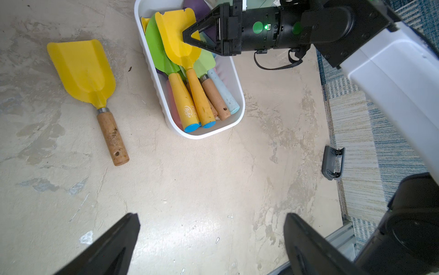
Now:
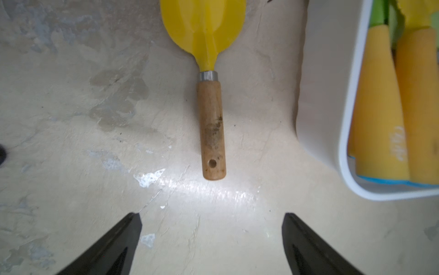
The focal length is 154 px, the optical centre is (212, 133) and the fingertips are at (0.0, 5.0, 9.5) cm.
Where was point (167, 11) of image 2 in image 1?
[68, 85]
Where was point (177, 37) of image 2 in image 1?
[77, 95]
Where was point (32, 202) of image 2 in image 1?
out of view
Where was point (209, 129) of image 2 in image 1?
[109, 136]
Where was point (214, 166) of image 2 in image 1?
[118, 154]
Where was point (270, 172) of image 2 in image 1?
[165, 155]
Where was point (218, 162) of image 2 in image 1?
[120, 152]
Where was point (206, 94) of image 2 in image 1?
[103, 119]
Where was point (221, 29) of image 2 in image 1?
[105, 87]
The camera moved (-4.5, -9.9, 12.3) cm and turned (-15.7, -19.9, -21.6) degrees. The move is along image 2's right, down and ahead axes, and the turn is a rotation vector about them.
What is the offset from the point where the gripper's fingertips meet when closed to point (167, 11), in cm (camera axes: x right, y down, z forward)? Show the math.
In image 1: (68, 85)
Lens distortion: small
With the camera's turn undone = (68, 85) rotated by (15.7, 19.9, 21.6) degrees = (163, 10)
Shift in x = 163 - 167 = -4 px, too small to triangulate
Depth by eye ≈ 11.4 cm
Right of the camera ≈ -3.3 cm
Down from the camera ≈ -8.5 cm
Offset = (right, down, depth) - fingertips = (-3.3, -8.5, 11.4) - (0.0, 5.0, 9.5) = (-3.3, -13.5, 1.9) cm
If I closed now, would that point be between the fingertips? no
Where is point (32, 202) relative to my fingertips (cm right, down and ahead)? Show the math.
In image 1: out of view, so can't triangulate
Depth by eye ≈ 14.3 cm
Right of the camera ≈ -16.8 cm
Down from the camera ≈ 6.1 cm
Offset = (right, down, depth) - fingertips = (-16.8, 6.1, 14.3) - (0.0, 5.0, 9.5) = (-16.8, 1.1, 4.8) cm
If I closed now, would that point be between the fingertips? no
